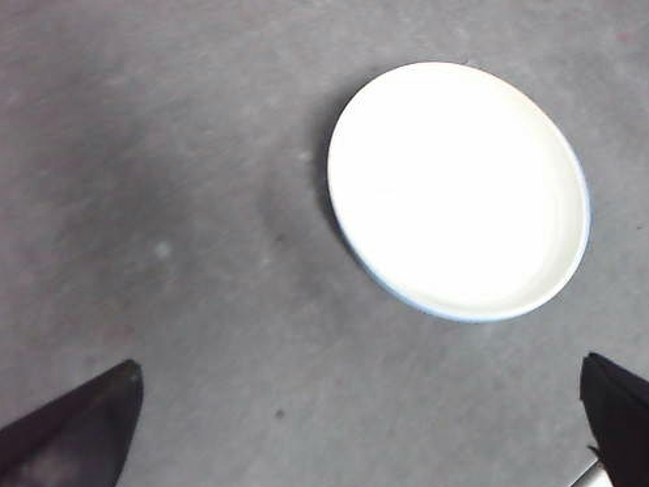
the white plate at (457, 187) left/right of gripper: right
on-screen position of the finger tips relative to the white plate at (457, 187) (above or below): below
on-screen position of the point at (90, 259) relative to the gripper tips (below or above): above
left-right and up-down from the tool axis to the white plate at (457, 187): right by 0.071 m / down by 0.058 m
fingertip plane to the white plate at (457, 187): 0.337 m
